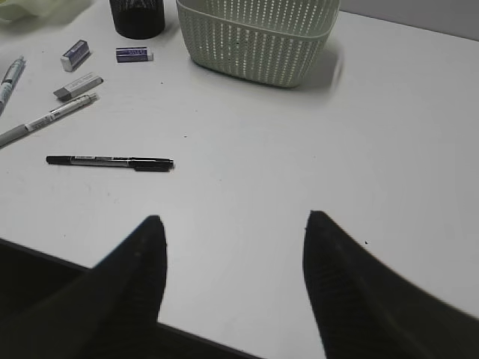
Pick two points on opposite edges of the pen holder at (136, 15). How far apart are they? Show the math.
True span ≈ 7.3 cm
Opposite edges: (113, 19), (164, 19)
Span in pixels = 164 − 113 = 51 px
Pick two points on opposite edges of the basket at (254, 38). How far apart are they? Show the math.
True span ≈ 18.7 cm
Opposite edges: (185, 44), (325, 44)
Span in pixels = 325 − 185 = 140 px
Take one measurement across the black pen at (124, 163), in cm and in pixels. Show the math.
True span ≈ 13.7 cm
Opposite edges: (46, 161), (173, 165)
Span in pixels = √((173 − 46)² + (165 − 161)²) = 127 px
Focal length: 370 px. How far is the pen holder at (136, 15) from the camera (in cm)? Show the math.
Depth = focal length × true span / span in pixels = 370 × 7.3 / 51 = 53.0 cm
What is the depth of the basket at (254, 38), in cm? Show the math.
Depth = focal length × true span / span in pixels = 370 × 18.7 / 140 = 49.4 cm
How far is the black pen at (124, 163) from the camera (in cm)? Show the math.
Depth = focal length × true span / span in pixels = 370 × 13.7 / 127 = 39.9 cm
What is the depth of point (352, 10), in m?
0.649
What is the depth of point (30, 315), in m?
0.066
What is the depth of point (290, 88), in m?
0.511
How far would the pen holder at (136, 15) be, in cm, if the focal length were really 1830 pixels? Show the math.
Depth = focal length × true span / span in pixels = 1830 × 7.3 / 51 = 261.9 cm
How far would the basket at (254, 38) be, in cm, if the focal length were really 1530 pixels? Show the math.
Depth = focal length × true span / span in pixels = 1530 × 18.7 / 140 = 204.4 cm
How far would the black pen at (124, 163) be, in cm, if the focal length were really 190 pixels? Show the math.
Depth = focal length × true span / span in pixels = 190 × 13.7 / 127 = 20.5 cm
